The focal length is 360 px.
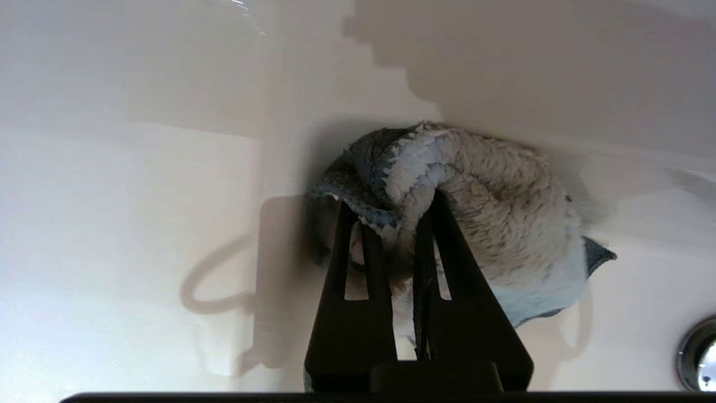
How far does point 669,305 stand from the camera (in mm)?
231

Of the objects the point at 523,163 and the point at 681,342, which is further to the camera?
the point at 681,342

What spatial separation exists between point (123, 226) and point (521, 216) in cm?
18.9

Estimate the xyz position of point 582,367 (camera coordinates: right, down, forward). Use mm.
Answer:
(145, 104, 234)

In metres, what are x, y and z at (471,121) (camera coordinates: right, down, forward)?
(0.051, -0.038, 0.163)

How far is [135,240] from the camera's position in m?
0.19

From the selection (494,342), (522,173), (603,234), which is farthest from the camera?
(603,234)

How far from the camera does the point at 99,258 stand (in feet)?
0.63

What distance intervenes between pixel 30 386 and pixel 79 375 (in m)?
0.03

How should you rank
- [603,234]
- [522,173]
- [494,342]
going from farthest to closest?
1. [603,234]
2. [522,173]
3. [494,342]

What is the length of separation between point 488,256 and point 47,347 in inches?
9.16

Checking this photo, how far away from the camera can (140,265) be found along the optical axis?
191mm

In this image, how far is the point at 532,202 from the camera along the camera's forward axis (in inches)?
5.67

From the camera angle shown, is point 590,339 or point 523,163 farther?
point 590,339

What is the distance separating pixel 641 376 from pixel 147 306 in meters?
0.31

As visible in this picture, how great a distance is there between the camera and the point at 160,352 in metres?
0.20

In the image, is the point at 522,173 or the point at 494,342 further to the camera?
the point at 522,173

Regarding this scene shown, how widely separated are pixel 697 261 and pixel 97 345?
0.36 m

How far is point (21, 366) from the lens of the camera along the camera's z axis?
0.20 meters

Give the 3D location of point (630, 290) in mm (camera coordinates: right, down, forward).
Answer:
(173, 53, 229)

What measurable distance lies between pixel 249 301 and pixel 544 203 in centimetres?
14.8

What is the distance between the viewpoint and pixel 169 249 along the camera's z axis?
189 millimetres

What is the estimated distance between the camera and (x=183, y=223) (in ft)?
0.61
